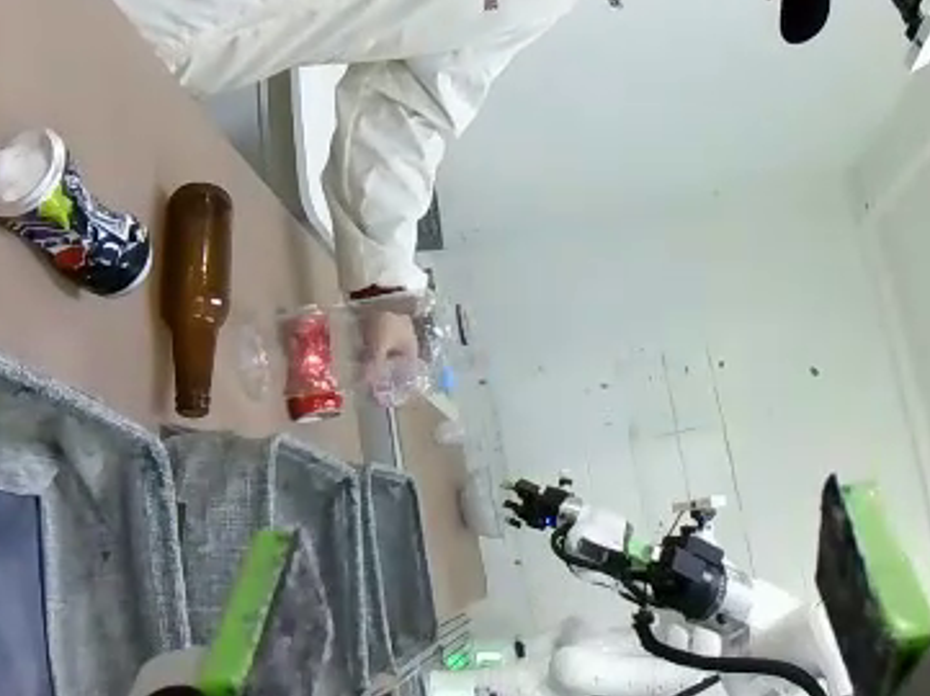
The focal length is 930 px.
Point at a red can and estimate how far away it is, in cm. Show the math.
Location: (310, 346)
Opposite edges: (299, 312), (317, 418)
Apparent span = √((317 − 299)² + (418 − 312)²) = 108 px
Physical span ≈ 12.2 cm
Depth = focal length × physical span / apparent span = 930 × 12.2 / 108 = 105.1 cm
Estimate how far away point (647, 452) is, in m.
3.61
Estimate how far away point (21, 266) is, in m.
0.48
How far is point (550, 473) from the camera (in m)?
3.61
